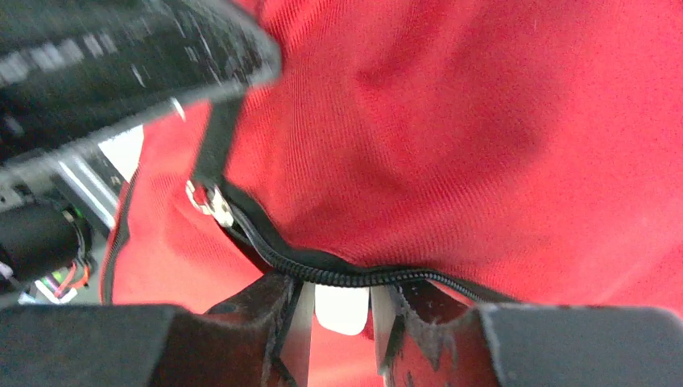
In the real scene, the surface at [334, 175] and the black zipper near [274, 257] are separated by 1.3 inches, point to point.
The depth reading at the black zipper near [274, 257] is 4.5 inches.
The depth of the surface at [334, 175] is 4.4 inches.
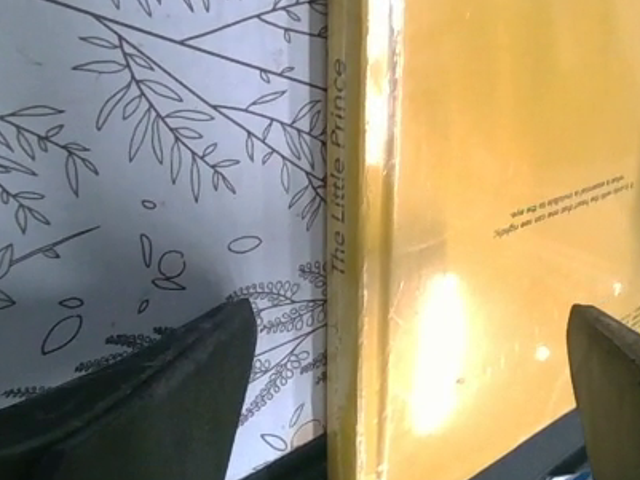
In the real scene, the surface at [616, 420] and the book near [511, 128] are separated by 3.4 inches, point to point.
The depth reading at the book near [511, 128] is 6.6 inches.
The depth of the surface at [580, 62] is 7.0 inches.
